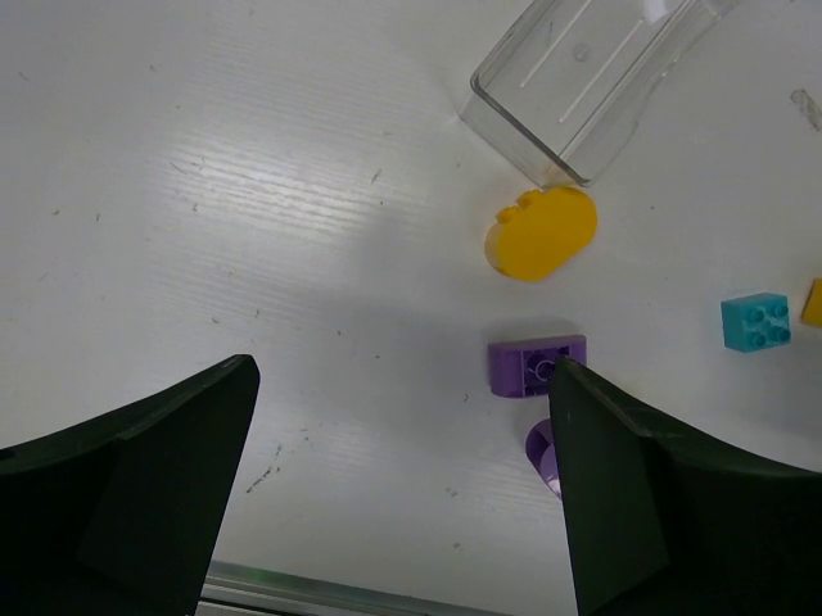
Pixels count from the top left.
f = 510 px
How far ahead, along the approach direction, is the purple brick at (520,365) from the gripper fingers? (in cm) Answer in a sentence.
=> Only counting the approach direction, the purple brick at (520,365) is forward of the fingertip plane by 8.9 centimeters.
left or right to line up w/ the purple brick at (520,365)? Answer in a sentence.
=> The side of the gripper that the purple brick at (520,365) is on is the right.
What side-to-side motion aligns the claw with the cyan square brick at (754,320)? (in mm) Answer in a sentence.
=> The lateral move that lines the hand up with the cyan square brick at (754,320) is 222 millimeters right.
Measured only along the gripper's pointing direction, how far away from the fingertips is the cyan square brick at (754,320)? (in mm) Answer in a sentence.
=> Projected onto the approach axis, the distance from the fingertips to the cyan square brick at (754,320) comes to 117 millimeters.
